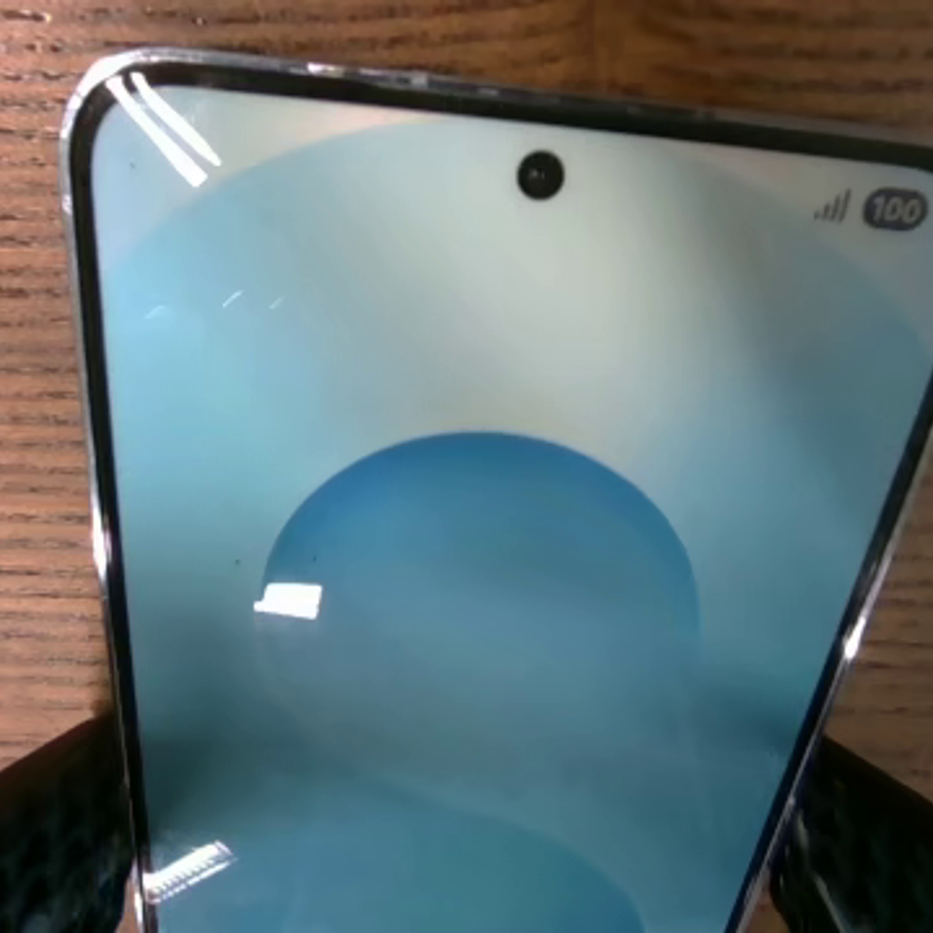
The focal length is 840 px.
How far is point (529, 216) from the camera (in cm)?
6.1
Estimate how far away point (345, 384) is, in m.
0.066
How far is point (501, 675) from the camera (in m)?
0.078
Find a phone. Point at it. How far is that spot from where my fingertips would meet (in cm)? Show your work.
Where the fingertips would meet: at (454, 766), depth: about 9.5 cm
Phone: at (527, 338), depth: about 6.4 cm
Ahead = object depth - fingertip depth = 6.4 - 9.5 = -3.1 cm
Right of the fingertips: about 0.6 cm
Down from the fingertips: about -4.4 cm
Straight-line distance = sqrt(ahead^2 + right^2 + down^2) = sqrt((-3.1)^2 + 0.6^2 + (-4.4)^2) = 5.4 cm
